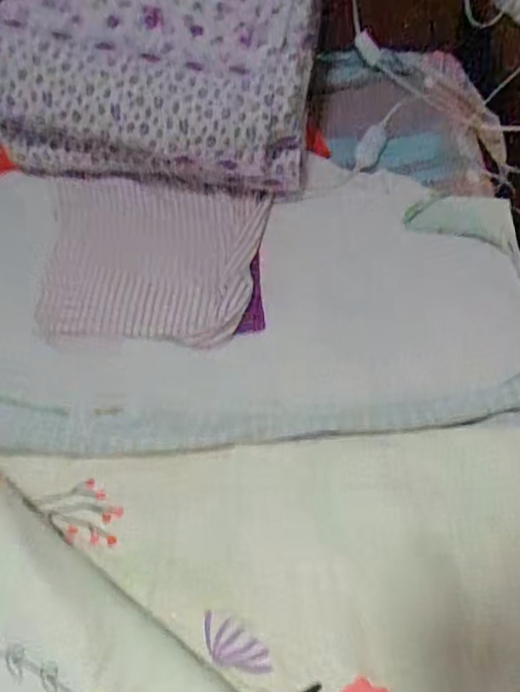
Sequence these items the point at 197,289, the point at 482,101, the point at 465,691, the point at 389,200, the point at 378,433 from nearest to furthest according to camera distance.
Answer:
1. the point at 465,691
2. the point at 378,433
3. the point at 197,289
4. the point at 389,200
5. the point at 482,101

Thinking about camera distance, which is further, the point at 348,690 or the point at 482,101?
the point at 482,101

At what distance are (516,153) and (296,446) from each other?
69.0cm

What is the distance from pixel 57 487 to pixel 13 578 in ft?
0.45

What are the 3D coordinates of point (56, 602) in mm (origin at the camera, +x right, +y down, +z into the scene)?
(-183, 231, 529)

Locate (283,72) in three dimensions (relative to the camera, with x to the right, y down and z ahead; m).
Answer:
(0.030, -0.344, 0.838)

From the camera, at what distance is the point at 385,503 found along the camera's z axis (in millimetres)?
636

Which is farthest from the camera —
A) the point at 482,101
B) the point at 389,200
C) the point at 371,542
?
the point at 482,101

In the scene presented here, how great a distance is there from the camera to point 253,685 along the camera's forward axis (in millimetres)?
525

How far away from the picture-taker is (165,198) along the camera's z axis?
96.7 centimetres

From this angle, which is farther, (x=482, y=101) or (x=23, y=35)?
(x=482, y=101)

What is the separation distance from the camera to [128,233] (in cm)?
107.1

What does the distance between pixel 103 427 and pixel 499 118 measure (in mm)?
813

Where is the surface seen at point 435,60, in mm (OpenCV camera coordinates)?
(290, -470, 1105)

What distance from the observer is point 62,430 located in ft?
2.34

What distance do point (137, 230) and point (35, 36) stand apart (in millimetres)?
317

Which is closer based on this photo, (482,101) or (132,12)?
(132,12)

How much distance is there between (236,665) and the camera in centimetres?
53.7

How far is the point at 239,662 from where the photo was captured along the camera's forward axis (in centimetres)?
53.9

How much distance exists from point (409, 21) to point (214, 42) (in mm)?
433

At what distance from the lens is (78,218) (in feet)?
3.46

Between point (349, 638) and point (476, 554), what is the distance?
15.3 centimetres

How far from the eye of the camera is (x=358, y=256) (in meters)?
0.96
